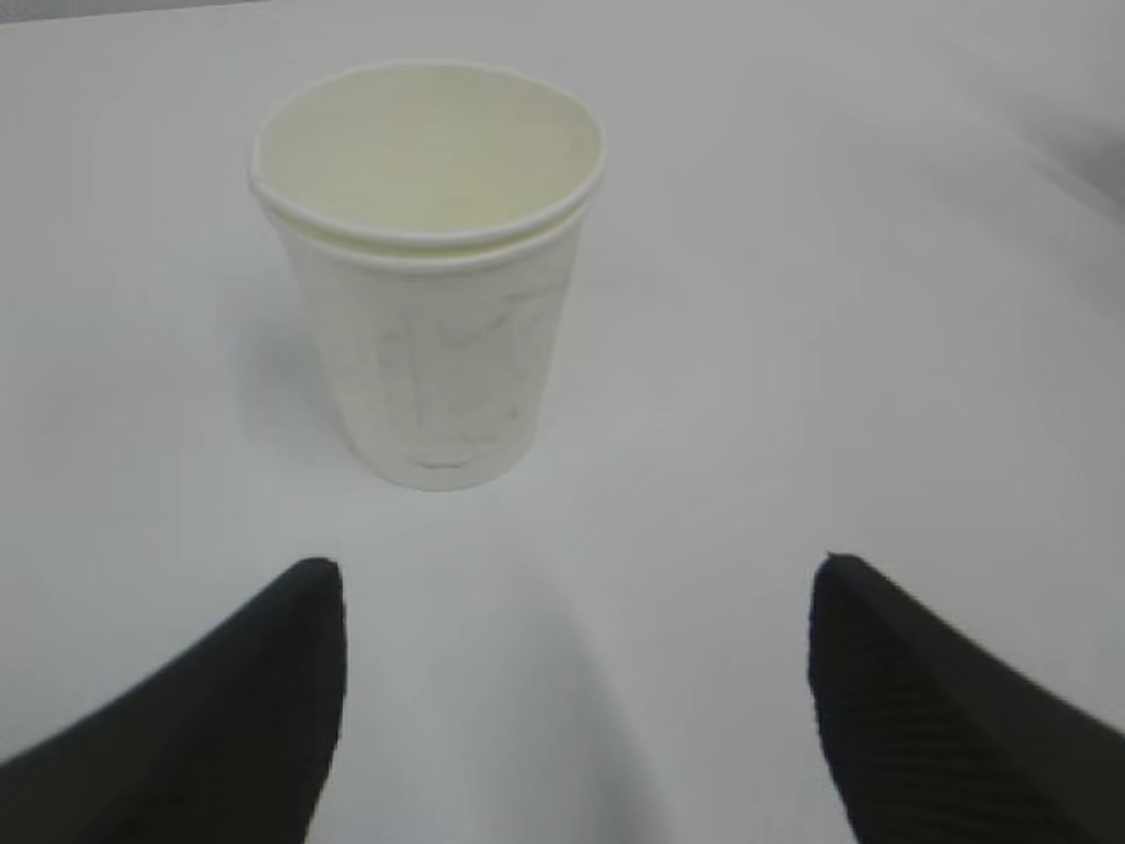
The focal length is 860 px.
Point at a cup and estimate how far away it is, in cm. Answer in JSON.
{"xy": [424, 189], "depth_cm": 21.7}
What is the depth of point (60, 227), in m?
0.288
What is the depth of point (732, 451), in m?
0.242
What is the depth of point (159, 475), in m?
0.221
